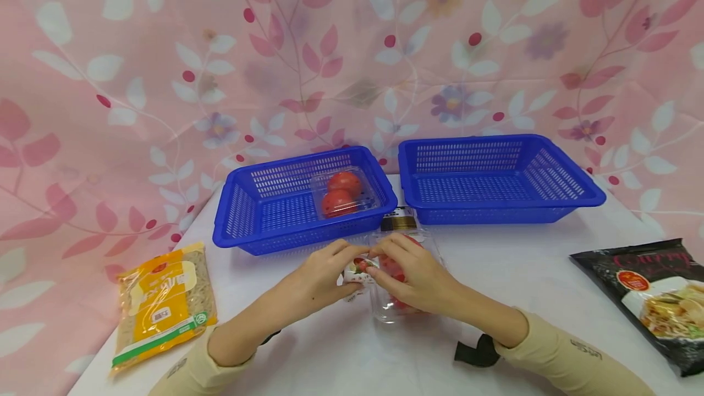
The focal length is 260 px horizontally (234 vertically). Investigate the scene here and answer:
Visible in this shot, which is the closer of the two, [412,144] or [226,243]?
[226,243]

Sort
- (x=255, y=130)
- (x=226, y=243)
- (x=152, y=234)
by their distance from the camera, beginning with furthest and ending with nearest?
(x=255, y=130), (x=152, y=234), (x=226, y=243)

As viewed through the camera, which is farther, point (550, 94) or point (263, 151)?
point (263, 151)

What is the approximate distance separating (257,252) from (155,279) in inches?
7.51

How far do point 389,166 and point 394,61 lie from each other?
0.286 m

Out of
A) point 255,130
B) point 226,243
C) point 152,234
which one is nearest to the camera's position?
point 226,243

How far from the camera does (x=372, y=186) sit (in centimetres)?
57.8

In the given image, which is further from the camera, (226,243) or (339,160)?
(339,160)

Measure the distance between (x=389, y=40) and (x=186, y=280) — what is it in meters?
0.639

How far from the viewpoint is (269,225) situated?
23.87 inches

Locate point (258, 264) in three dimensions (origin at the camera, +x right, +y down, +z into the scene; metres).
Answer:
(-0.199, 0.154, 0.538)

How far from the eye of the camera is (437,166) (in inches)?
26.90

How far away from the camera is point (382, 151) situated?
0.702 m

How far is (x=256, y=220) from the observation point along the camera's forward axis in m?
0.614

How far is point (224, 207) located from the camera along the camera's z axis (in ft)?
1.700

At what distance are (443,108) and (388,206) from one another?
310mm

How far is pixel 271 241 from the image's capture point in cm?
48.7

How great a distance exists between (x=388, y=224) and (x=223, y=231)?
12.90 inches

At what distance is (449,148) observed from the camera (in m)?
0.644

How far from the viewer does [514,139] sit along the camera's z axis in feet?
2.052

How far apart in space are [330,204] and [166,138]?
1.195ft

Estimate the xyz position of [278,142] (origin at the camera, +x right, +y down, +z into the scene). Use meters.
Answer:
(-0.203, -0.164, 0.684)

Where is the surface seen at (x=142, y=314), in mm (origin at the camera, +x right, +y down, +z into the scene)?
(-358, 218, 435)
